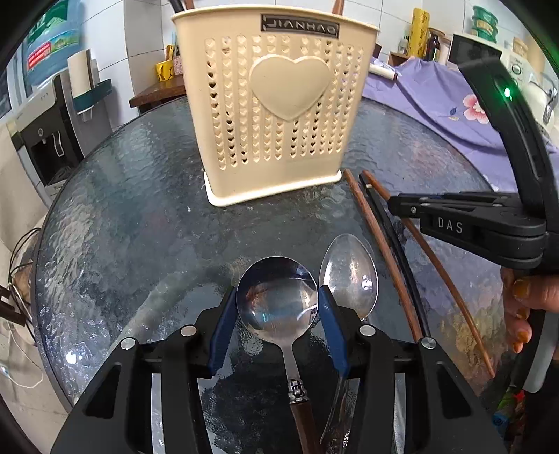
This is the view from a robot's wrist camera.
Q1. From where this photo was taken, how far away is the spot at pixel (351, 407), in centimetres?
A1. 8.9 centimeters.

Q2. What distance separates the spot at pixel (337, 397) from the camera, in centimetres?
A2. 9.4 centimeters.

Q3. What is the distance between the spot at pixel (337, 397) and the spot at pixel (351, 407), measured point to point, in centimetres?
A3. 1.2 centimeters.

